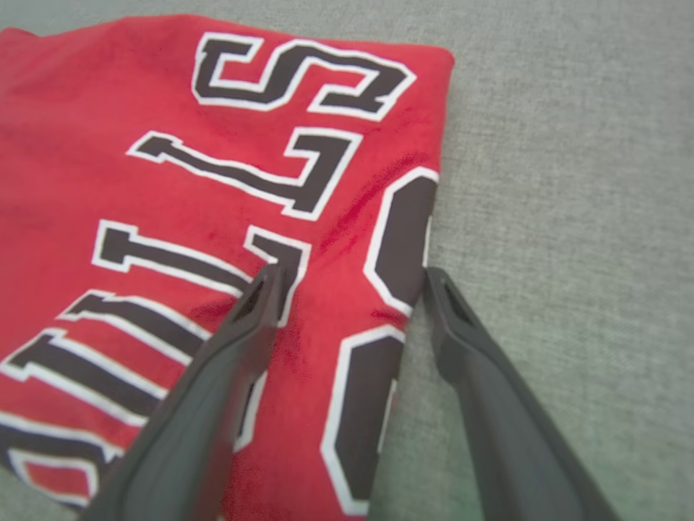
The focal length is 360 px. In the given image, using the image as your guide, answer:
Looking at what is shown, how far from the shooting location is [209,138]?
0.399ft

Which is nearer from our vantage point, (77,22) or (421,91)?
(421,91)

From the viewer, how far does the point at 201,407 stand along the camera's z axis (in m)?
0.065

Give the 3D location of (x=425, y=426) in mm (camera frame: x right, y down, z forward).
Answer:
(19, 41, 87)

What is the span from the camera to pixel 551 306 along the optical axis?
0.092 metres

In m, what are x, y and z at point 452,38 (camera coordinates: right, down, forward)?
(0.045, -0.094, 0.146)

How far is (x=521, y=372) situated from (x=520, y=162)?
0.066 metres

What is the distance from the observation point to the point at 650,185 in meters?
0.102

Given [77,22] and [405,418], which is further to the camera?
[77,22]

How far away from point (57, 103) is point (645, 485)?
21.5cm

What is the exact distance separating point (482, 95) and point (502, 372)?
103 millimetres

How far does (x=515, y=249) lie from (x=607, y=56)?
97 millimetres

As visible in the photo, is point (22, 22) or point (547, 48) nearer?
point (547, 48)

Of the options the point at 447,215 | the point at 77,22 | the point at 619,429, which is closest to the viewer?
the point at 619,429

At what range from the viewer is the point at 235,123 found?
120mm

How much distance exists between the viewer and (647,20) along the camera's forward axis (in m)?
0.138

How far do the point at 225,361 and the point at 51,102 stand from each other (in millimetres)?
133

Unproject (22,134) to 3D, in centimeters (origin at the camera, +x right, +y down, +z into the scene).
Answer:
(-11.7, -4.6, 12.7)

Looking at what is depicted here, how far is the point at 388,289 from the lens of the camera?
9.3 centimetres

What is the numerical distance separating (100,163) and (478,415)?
13.5 cm

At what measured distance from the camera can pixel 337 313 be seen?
0.304 ft

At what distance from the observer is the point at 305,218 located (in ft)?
0.346

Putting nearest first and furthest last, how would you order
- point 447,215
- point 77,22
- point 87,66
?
point 447,215, point 87,66, point 77,22
